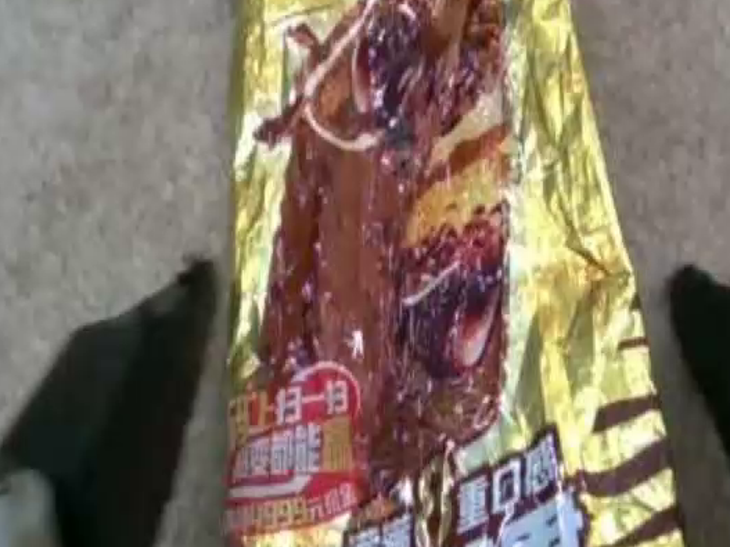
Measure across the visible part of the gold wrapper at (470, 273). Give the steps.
Real size: about 6.7 cm
Opposite edges: (236, 273), (632, 273)
Apparent size = 632 - 236 = 396 px
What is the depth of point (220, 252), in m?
0.13
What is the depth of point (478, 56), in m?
0.12
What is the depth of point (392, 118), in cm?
12.2
